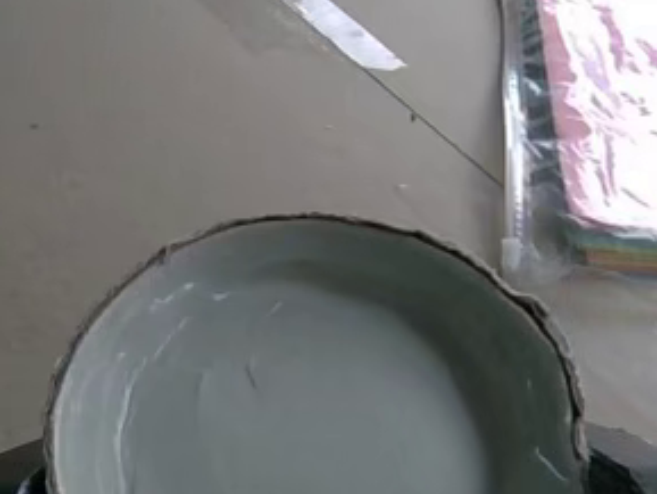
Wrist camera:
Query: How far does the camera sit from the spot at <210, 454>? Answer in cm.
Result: 8
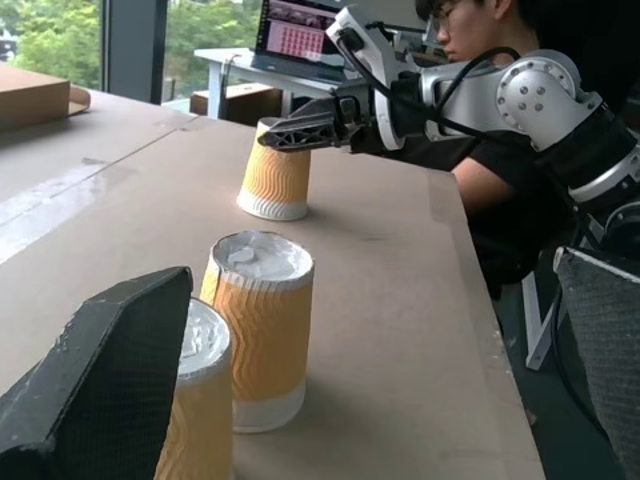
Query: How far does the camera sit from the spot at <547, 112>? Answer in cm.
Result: 37
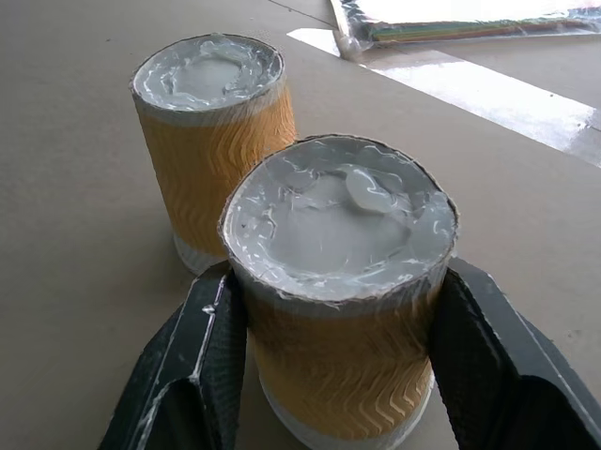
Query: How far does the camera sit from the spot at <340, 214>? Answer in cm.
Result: 9
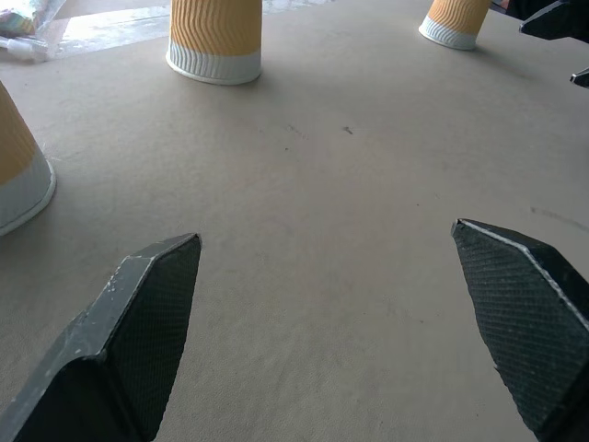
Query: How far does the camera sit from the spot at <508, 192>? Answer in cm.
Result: 22
